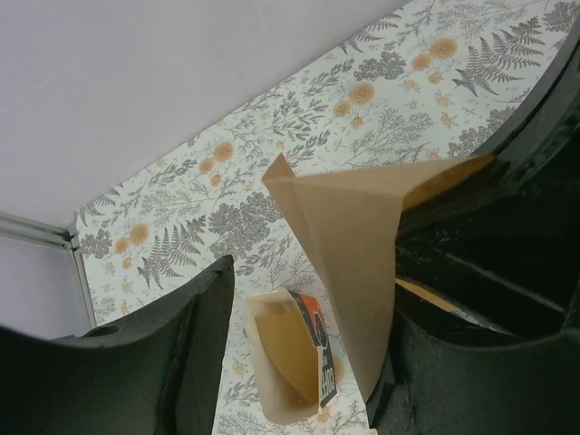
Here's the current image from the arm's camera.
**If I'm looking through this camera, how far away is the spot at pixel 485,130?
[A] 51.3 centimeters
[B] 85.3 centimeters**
A

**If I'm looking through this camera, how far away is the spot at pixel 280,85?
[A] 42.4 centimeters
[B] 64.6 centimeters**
B

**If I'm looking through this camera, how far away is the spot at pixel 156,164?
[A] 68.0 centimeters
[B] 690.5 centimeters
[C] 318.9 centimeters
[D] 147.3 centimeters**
A

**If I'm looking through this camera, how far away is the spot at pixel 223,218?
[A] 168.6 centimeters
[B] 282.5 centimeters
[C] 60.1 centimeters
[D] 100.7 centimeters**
C

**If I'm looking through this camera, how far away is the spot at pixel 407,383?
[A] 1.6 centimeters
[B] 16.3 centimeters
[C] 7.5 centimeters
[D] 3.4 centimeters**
C

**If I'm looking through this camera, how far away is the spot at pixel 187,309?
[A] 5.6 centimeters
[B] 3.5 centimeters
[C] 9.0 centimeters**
C

